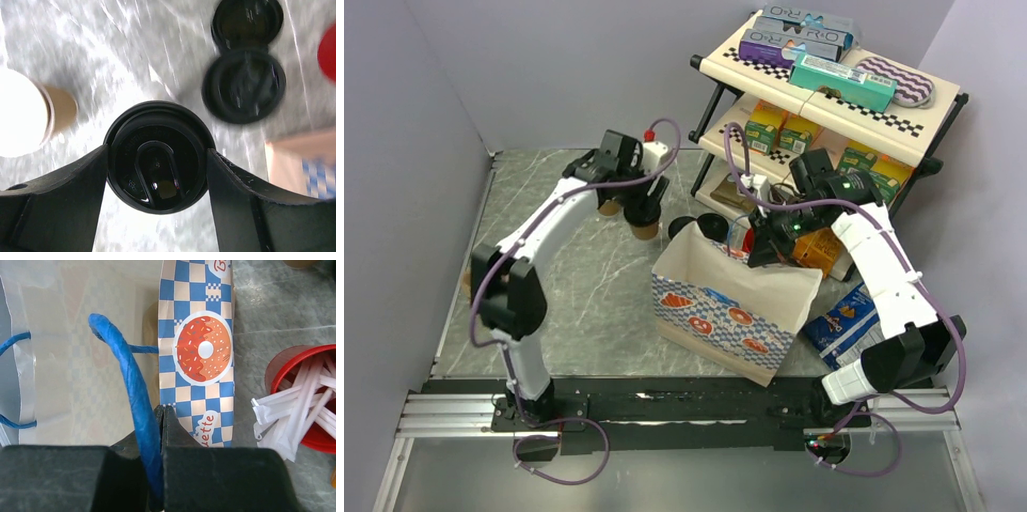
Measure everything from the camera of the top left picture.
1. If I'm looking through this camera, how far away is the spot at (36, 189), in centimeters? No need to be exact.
7
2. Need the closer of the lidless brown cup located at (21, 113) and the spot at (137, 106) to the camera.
spot at (137, 106)
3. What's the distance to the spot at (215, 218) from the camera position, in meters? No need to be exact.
0.12
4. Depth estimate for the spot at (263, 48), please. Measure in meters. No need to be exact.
0.27
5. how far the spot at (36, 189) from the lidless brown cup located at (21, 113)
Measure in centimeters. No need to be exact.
18
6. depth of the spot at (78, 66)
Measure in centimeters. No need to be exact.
31
